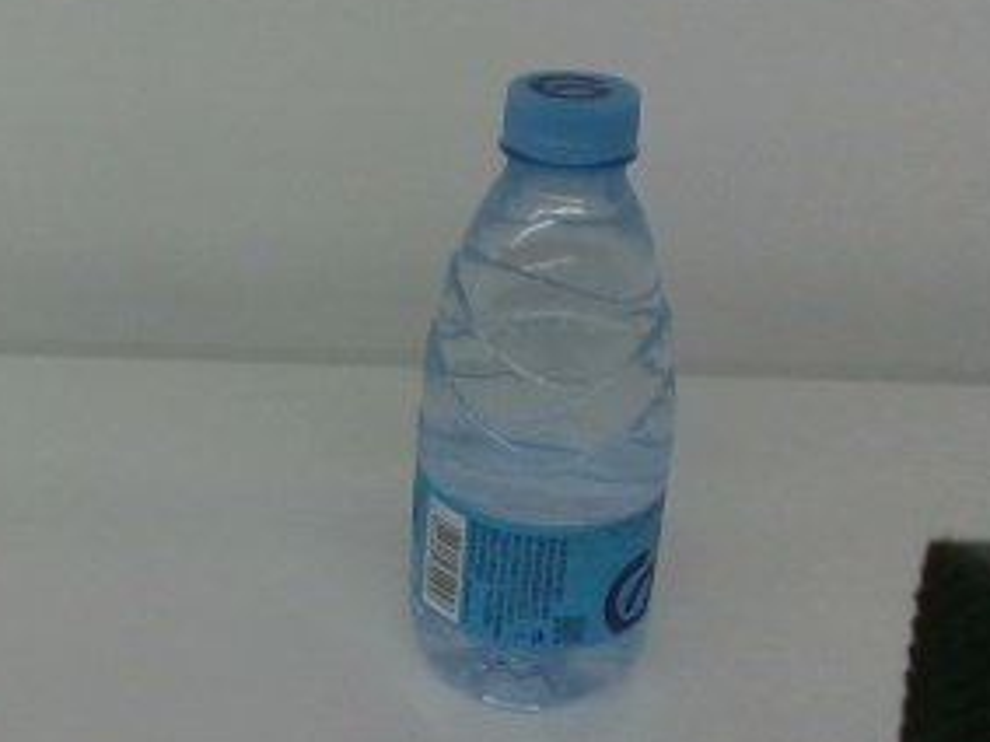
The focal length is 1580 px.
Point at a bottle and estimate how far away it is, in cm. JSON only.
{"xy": [547, 407], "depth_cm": 37.0}
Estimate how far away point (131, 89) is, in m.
0.628
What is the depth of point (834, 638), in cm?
46.5
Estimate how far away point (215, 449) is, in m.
0.565
